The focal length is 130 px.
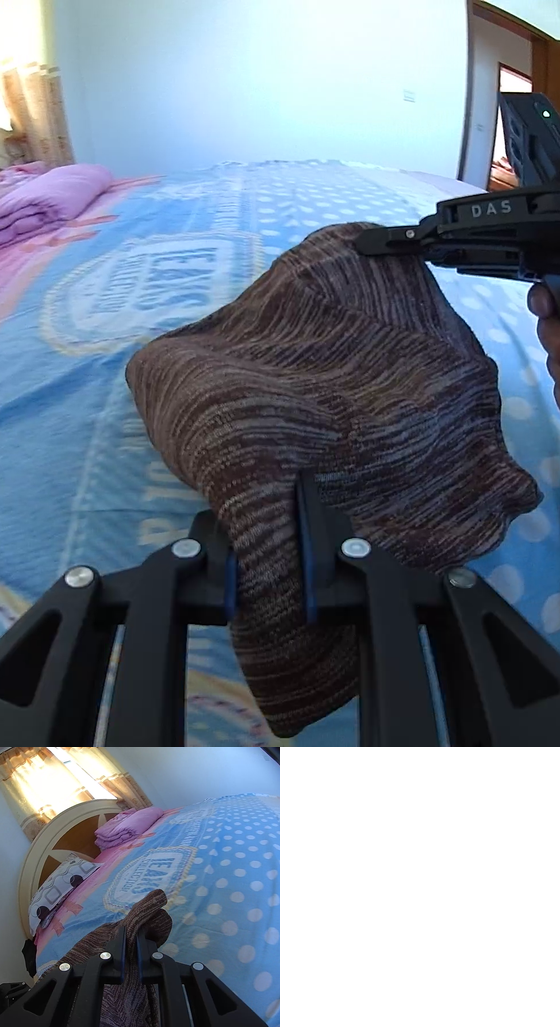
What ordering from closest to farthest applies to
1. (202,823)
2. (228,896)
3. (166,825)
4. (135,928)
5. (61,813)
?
(135,928) < (228,896) < (202,823) < (166,825) < (61,813)

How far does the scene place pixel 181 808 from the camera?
1.03 m

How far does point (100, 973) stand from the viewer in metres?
0.06

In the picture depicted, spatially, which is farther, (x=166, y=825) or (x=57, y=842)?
(x=57, y=842)

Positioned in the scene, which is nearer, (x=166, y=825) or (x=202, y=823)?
(x=202, y=823)

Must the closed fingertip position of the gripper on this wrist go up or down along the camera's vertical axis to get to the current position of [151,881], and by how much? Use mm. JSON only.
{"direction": "up", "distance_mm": 60}

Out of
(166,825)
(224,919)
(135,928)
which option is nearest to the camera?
(135,928)

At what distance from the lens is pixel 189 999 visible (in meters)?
0.05

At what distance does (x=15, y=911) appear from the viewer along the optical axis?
2.190ft

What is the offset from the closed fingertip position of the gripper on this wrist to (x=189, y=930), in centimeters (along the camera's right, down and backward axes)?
(10.0, 3.2, -9.6)

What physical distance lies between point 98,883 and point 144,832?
1.730 feet

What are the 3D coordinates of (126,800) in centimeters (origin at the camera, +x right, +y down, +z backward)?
(-12.7, -96.2, -123.5)

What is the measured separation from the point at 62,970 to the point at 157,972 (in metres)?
0.05

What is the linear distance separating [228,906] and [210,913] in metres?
0.04

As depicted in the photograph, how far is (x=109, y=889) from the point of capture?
49.9 centimetres

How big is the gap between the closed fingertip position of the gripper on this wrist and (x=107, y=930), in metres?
0.04

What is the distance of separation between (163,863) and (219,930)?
0.955 feet

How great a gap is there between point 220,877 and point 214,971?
20.4 centimetres

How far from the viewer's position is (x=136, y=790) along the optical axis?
54.32 inches

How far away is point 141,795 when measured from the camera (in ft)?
4.73

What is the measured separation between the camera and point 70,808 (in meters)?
0.92

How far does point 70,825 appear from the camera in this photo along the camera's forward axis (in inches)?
37.19

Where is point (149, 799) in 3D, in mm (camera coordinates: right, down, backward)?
(153, -1227, -1554)

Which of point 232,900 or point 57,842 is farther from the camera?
point 57,842

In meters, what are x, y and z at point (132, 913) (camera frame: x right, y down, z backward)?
(-0.007, 0.025, -0.123)

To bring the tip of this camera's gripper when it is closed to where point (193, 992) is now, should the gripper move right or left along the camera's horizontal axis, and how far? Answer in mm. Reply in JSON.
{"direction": "right", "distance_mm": 39}

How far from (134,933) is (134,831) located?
2.819 feet
